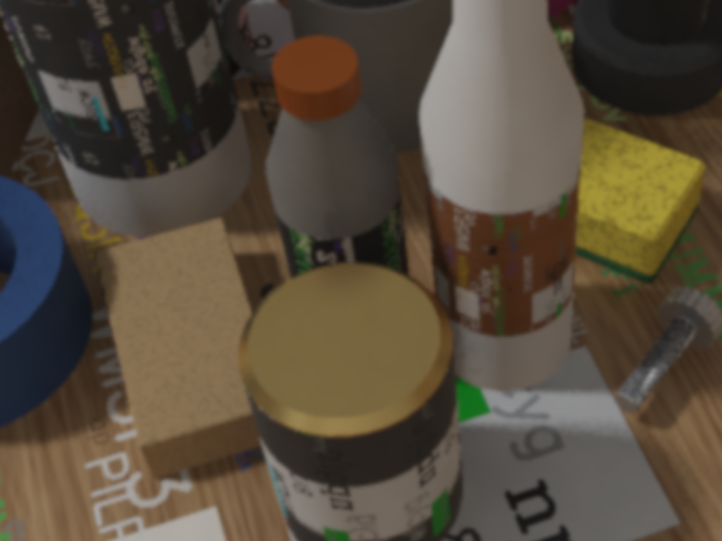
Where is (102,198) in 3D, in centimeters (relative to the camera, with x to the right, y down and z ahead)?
(-12.0, -3.3, 60.3)

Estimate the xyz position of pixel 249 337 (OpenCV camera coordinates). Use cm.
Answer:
(-3.8, 2.3, 43.2)

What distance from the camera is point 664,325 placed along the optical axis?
54.4cm

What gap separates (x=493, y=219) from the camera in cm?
45.3

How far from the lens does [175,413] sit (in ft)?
1.70

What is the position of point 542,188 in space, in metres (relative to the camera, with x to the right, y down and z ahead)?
(0.065, -0.030, 0.444)

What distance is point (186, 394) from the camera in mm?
522

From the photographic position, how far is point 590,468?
0.51 m

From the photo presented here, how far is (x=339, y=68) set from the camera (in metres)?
0.44

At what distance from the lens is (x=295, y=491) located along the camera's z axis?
0.45 metres

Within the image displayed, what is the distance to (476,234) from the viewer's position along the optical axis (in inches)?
18.21

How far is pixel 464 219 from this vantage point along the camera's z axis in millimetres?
460
